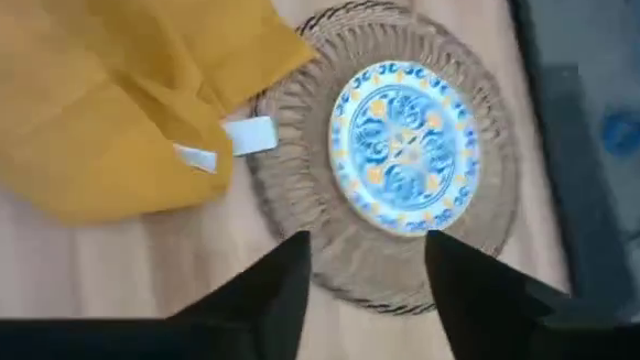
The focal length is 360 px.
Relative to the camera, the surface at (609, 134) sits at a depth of 184.2 cm.
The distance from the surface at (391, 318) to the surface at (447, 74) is 32.5 cm.
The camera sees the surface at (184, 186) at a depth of 34.1 cm.
